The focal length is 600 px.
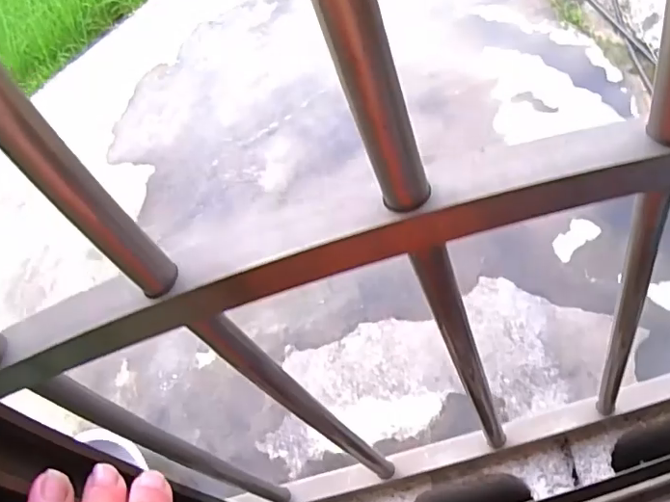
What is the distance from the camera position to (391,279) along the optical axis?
2.144 metres

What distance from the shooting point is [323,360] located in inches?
81.22

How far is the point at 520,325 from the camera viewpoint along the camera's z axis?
1.903 m

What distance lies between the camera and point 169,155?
3.012 meters

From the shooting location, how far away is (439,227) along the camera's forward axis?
24.2 cm

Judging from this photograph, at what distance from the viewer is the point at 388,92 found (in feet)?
0.651

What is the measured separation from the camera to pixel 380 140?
21.2cm

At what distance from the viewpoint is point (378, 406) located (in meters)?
1.894
